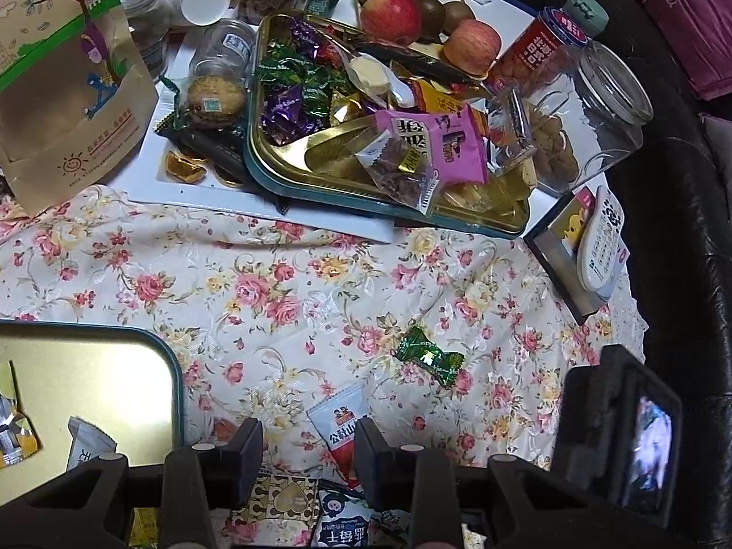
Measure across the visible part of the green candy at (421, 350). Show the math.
True span ~ 5.8 cm
Opposite edges: (401, 338), (459, 372)
Span in pixels = sqrt((459 - 401)**2 + (372 - 338)**2) = 67 px
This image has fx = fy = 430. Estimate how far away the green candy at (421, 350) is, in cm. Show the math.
Distance from the camera = focal length * true span / span in pixels = 430 * 5.8 / 67 = 37.2 cm
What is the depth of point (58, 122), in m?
0.240
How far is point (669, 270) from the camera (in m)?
0.514
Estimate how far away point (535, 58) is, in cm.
38.3
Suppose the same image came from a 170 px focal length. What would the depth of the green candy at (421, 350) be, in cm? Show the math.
Distance from the camera = focal length * true span / span in pixels = 170 * 5.8 / 67 = 14.7 cm
